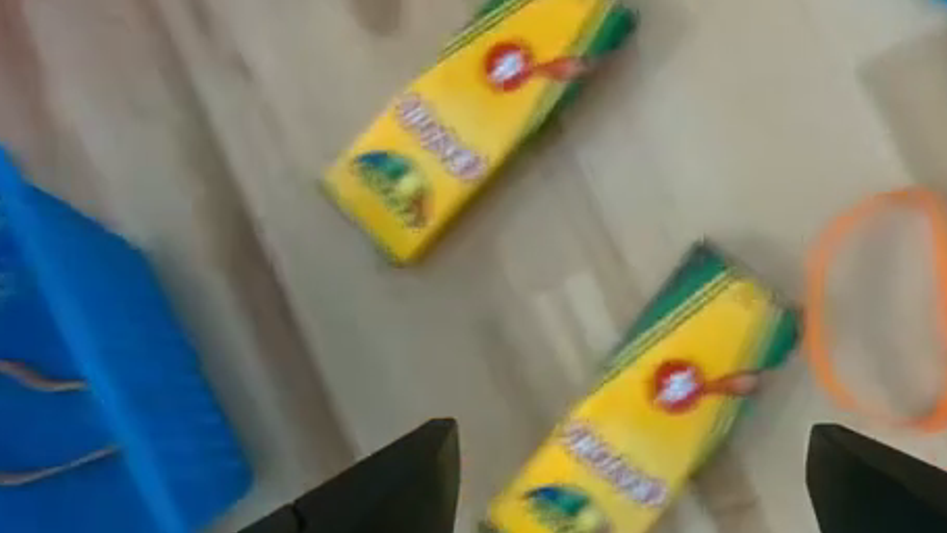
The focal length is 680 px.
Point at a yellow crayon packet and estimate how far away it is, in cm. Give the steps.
Location: (448, 132)
Endpoints: (437, 62), (521, 143)
Size in pixels = √((521 − 437)² + (143 − 62)²) = 117 px
Real size ≈ 3.5 cm
Depth = focal length × real size ÷ size in pixels = 680 × 3.5 ÷ 117 = 20.3 cm
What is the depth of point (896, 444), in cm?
18.9
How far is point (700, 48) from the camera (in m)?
0.20
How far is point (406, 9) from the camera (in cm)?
20.7
